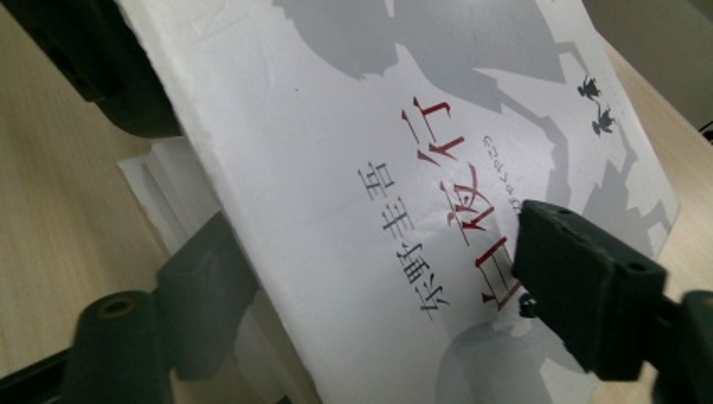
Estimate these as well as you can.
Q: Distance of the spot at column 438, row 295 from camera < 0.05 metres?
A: No
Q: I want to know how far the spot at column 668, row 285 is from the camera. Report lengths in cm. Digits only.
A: 21.3
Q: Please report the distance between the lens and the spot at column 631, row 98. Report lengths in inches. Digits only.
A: 13.2
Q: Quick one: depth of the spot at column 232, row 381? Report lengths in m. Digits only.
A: 0.110
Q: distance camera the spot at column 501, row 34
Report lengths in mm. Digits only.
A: 111
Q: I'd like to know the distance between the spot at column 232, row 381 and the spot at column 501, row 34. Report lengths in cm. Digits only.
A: 13.3
